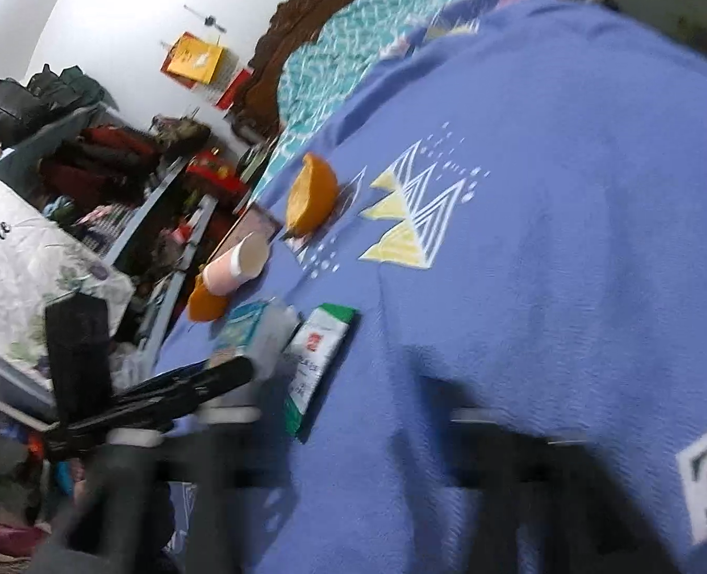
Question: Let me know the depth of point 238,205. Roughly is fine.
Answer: about 83 inches

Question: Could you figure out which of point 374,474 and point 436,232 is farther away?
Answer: point 436,232

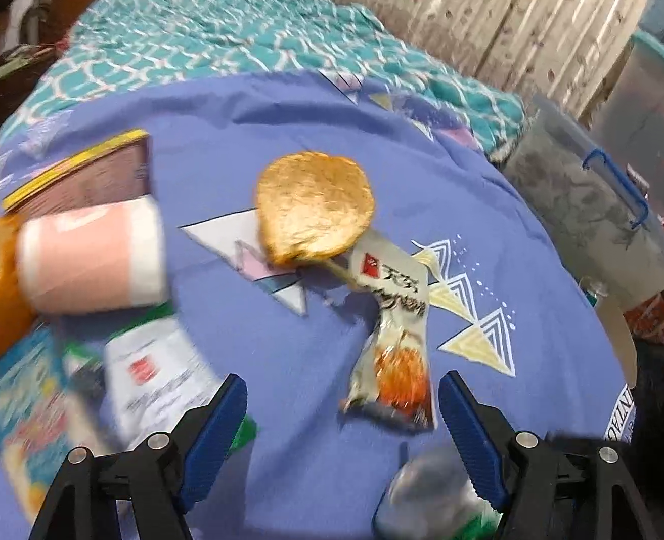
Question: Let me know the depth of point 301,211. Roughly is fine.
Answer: about 8 inches

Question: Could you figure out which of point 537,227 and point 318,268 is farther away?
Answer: point 537,227

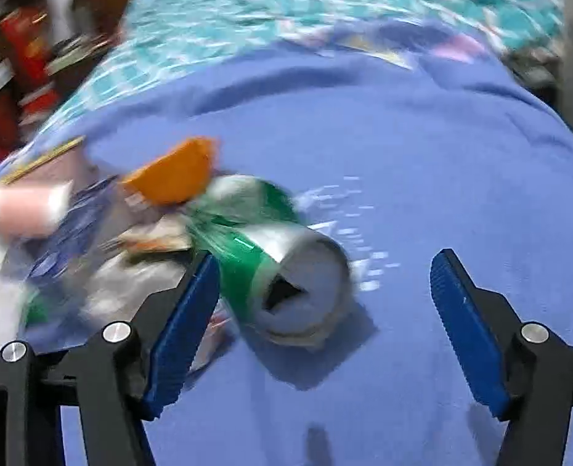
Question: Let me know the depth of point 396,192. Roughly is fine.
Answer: about 11 inches

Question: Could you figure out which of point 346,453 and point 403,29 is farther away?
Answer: point 403,29

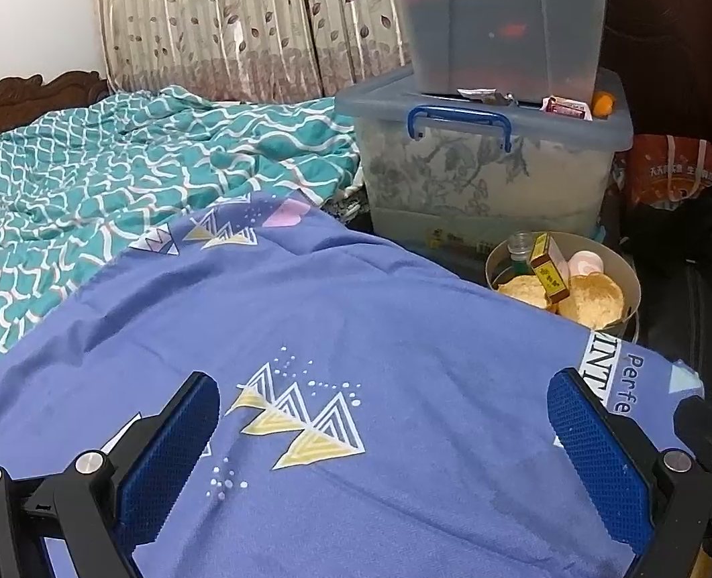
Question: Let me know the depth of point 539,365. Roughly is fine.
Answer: about 14 inches

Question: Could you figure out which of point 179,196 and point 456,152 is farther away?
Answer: point 179,196

